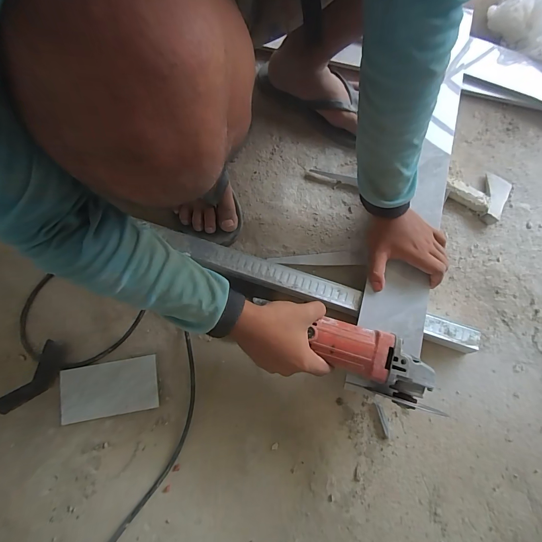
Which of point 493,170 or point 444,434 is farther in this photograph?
point 493,170

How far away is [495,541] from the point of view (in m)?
0.422

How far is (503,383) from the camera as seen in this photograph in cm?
47.2

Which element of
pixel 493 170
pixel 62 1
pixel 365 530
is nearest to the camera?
pixel 62 1

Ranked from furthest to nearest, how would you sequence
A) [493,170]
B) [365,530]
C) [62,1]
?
[493,170] → [365,530] → [62,1]

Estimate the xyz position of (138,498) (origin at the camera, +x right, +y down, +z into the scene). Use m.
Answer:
(-0.186, 0.321, 0.436)

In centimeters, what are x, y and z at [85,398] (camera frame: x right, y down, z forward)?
(-28.1, 19.3, 47.2)

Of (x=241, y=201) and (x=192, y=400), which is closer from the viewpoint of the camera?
(x=192, y=400)

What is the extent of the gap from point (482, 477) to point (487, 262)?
1.116 feet

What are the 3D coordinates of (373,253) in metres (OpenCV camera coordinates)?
(0.158, -0.028, 0.461)

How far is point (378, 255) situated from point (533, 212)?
0.342m

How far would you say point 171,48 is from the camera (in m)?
0.146

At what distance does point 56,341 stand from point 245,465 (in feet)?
1.113

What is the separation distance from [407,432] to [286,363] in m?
0.255

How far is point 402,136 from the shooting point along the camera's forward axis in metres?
0.356

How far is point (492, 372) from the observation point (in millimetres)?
477

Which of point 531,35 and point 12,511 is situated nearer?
point 12,511

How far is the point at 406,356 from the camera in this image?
0.373 meters

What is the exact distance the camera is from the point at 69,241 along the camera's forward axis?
0.924ft

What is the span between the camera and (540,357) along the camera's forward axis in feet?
1.581

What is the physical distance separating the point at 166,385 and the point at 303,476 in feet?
0.810

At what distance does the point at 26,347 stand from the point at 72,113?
0.469 metres

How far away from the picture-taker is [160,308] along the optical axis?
0.334 m
